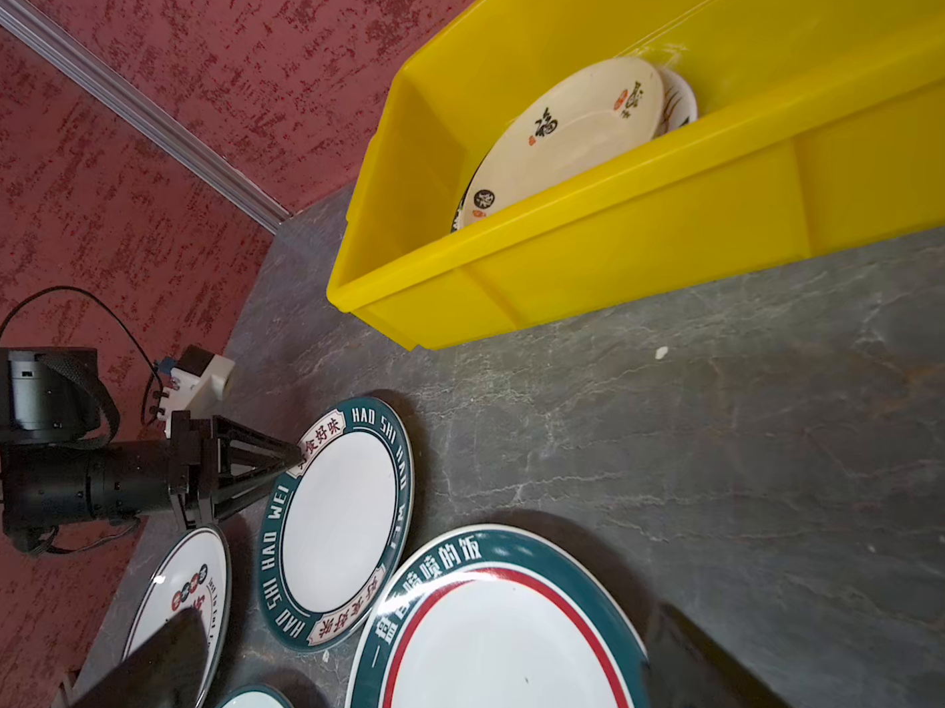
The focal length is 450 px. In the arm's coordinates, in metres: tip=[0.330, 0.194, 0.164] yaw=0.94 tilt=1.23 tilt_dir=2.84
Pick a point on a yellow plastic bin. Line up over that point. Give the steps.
Yellow plastic bin: at (882, 123)
Going straight down, the gripper lands at: (664, 693)
Offset right in the picture ≈ 0.139 m
Offset up in the picture ≈ 0.141 m
Picture right, in the arm's axes = (cos(yaw), sin(yaw)) = (cos(0.94), sin(0.94)) = (0.590, 0.808)
Picture up, in the arm's axes = (-sin(yaw), cos(yaw)) = (-0.808, 0.590)
Move = offset right * picture right + offset up * picture up = 0.139 * (0.590, 0.808) + 0.141 * (-0.808, 0.590) = (-0.032, 0.196) m
New position = tip + move = (0.330, 0.194) + (-0.032, 0.196) = (0.298, 0.390) m
Distance to move = sqrt((-0.032)^2 + 0.196^2) = 0.199 m
Already lined up (within 0.02 m)? 0.199 >= 0.02, so no
